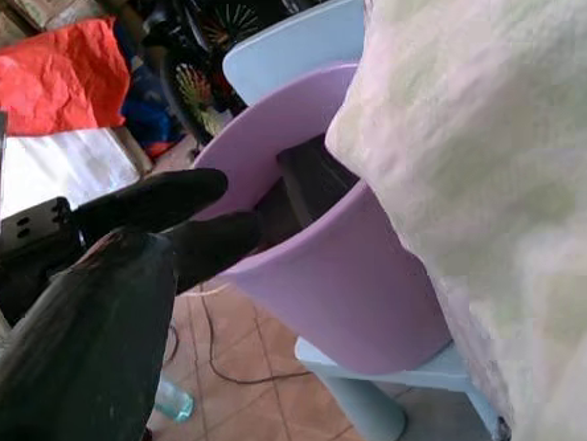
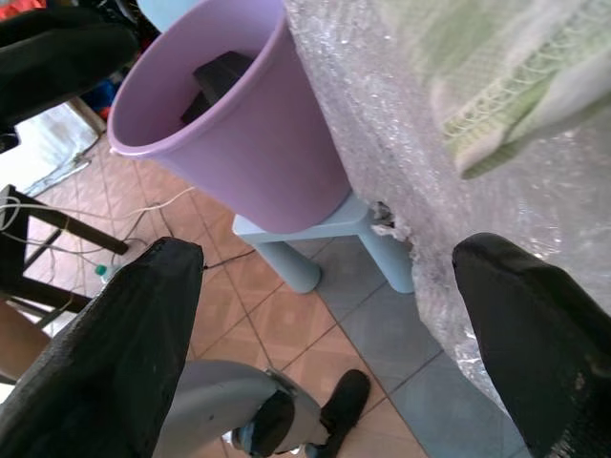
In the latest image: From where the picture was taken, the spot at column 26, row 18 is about 19 cm away.
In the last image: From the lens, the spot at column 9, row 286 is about 101 cm away.
